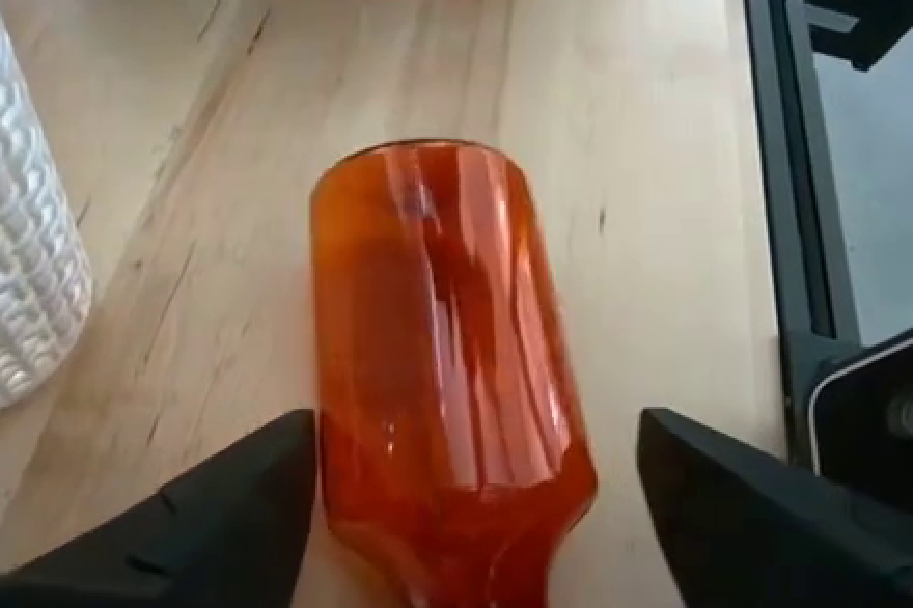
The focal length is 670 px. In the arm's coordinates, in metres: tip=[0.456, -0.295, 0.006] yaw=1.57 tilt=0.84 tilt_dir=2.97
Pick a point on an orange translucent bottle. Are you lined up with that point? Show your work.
Orange translucent bottle: pixel (447, 384)
Spot straight below the gripper: (482, 432)
Gap right in the image ~ -0.009 m
Gap up in the image ~ 0.002 m
Image right, in the arm's axes = (cos(yaw), sin(yaw)) = (cos(1.57), sin(1.57)) = (0.001, 1.000)
Image up, in the arm's axes = (-sin(yaw), cos(yaw)) = (-1.000, 0.001)
Move = gap right * image right + gap up * image up = -0.009 * (0.001, 1.000) + 0.002 * (-1.000, 0.001) = (-0.002, -0.009) m
New position = tip + move = (0.456, -0.295) + (-0.002, -0.009) = (0.454, -0.304) m
Length of the move = sqrt((-0.002)**2 + (-0.009)**2) = 0.009 m
Lined up (within 0.02 m)? 0.009 < 0.02, so yes
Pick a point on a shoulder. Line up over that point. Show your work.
Shoulder: pixel (343, 453)
Spot straight below the gripper: (482, 432)
Gap right in the image ~ -0.022 m
Gap up in the image ~ -0.006 m
Image right, in the arm's axes = (cos(yaw), sin(yaw)) = (cos(1.57), sin(1.57)) = (0.001, 1.000)
Image up, in the arm's axes = (-sin(yaw), cos(yaw)) = (-1.000, 0.001)
Move = gap right * image right + gap up * image up = -0.022 * (0.001, 1.000) + (-0.006) * (-1.000, 0.001) = (0.006, -0.022) m
New position = tip + move = (0.456, -0.295) + (0.006, -0.022) = (0.462, -0.317) m
Length of the move = sqrt(0.006**2 + (-0.022)**2) = 0.023 m
Already lined up (within 0.02 m)? 0.023 >= 0.02, so no
